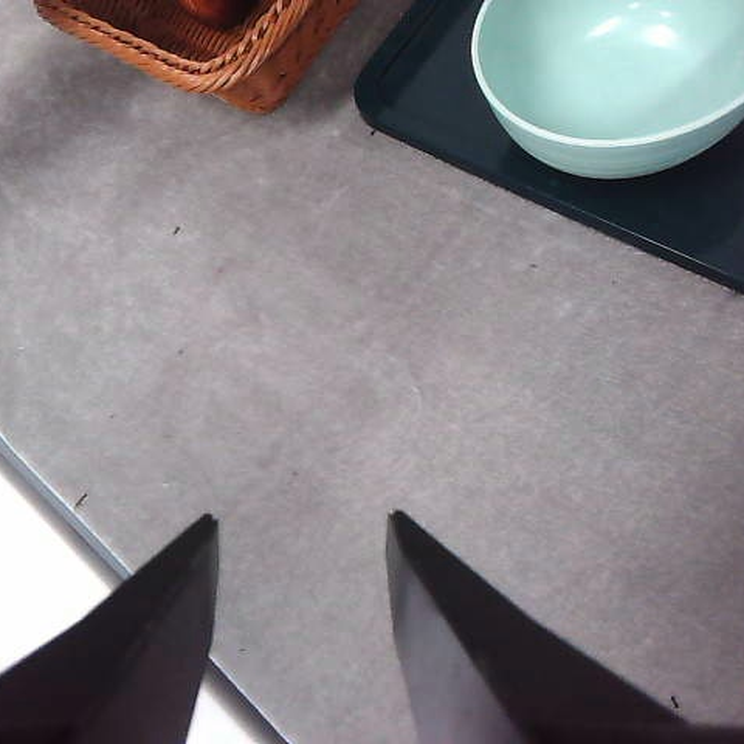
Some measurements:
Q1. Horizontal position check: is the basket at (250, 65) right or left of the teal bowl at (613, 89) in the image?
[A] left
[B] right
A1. A

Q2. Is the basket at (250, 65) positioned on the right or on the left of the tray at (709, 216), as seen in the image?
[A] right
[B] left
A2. B

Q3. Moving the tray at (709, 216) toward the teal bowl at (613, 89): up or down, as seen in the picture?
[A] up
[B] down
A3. A

